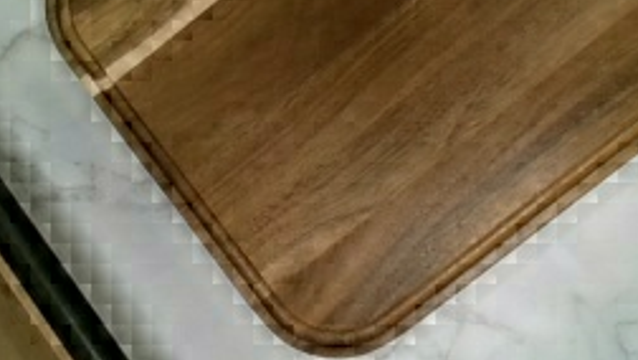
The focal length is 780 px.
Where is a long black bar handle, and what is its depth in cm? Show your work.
Position in the image: (11, 229)
Edge pixels: (3, 254), (36, 231)
Size in pixels = √((36 − 3)² + (254 − 231)²) = 40 px
True size ≈ 1.9 cm
Depth = focal length × true size ÷ size in pixels = 780 × 1.9 ÷ 40 = 37.0 cm
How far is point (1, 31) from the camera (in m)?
0.499
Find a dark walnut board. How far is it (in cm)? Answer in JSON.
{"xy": [416, 105], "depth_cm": 45.2}
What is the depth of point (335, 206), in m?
0.452
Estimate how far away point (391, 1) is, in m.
0.459
